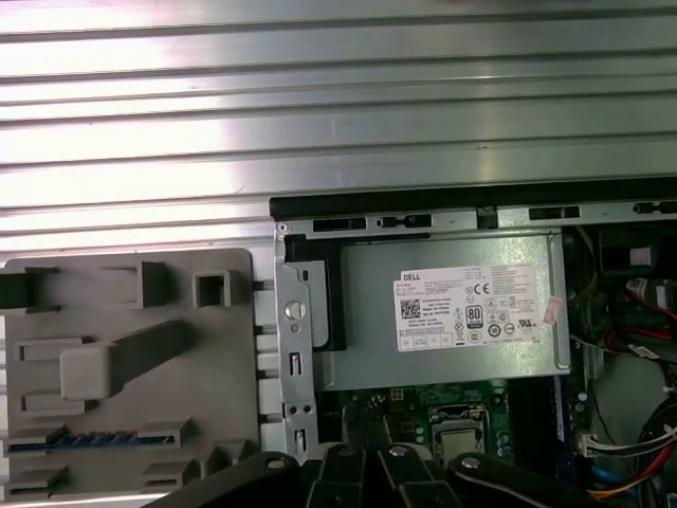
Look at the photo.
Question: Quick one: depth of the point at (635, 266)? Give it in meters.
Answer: Approximately 0.231 meters.

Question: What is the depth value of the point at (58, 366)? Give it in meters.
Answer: Approximately 0.364 meters.

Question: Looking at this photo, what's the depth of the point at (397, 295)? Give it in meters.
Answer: Approximately 0.222 meters.

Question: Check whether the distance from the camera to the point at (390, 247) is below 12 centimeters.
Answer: No.

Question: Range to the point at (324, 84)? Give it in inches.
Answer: Approximately 15.2 inches.

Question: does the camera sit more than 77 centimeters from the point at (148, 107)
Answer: No.

